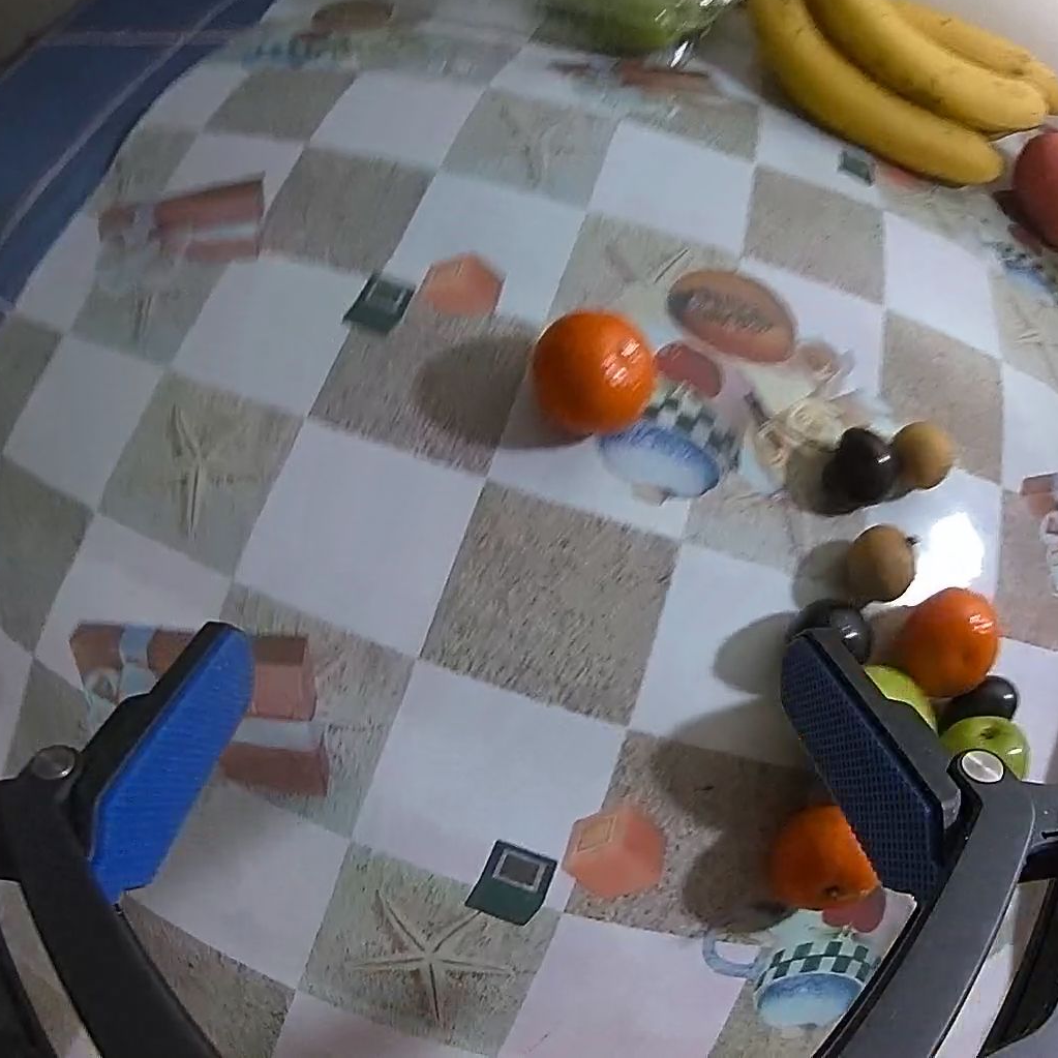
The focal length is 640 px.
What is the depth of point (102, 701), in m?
0.172
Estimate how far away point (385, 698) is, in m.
0.179
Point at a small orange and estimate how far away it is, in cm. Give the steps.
Pixel: (595, 364)
Edges: (532, 372), (655, 372)
Span in pixels = 655 - 532 = 123 px
Actual span ~ 3.9 cm
Depth = focal length * actual span / span in pixels = 640 * 3.9 / 123 = 20.3 cm
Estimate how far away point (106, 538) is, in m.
0.196
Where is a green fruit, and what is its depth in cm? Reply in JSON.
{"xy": [1003, 737], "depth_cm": 12.8}
